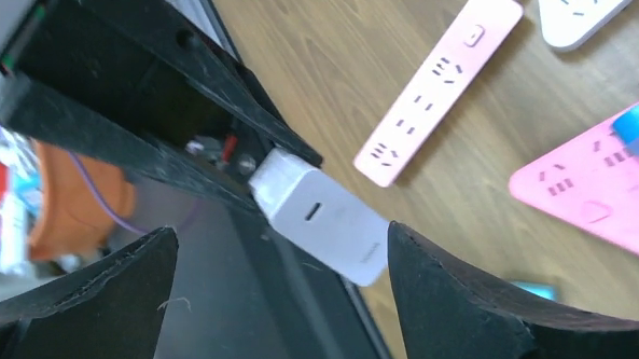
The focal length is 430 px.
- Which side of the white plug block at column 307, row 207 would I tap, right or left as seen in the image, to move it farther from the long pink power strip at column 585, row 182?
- right
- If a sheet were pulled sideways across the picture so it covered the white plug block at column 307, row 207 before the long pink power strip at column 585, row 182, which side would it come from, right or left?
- left
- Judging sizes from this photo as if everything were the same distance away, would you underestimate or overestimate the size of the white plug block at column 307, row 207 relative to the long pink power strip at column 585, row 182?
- overestimate
